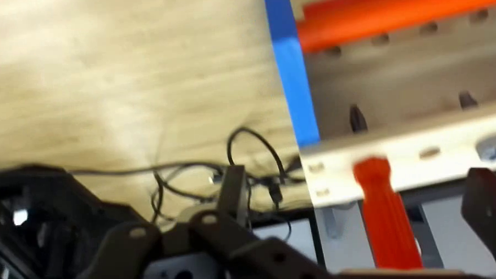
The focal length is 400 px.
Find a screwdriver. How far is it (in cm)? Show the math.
Location: (388, 221)
Endpoints: (364, 223), (405, 210)
Size in pixels = sqrt((405 - 364)**2 + (223 - 210)**2) = 43 px
Real size ~ 2.6 cm
Distance = focal length * real size / size in pixels = 400 * 2.6 / 43 = 24.2 cm
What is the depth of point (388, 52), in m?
0.35
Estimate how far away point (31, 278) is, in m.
0.41
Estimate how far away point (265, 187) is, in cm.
54.8
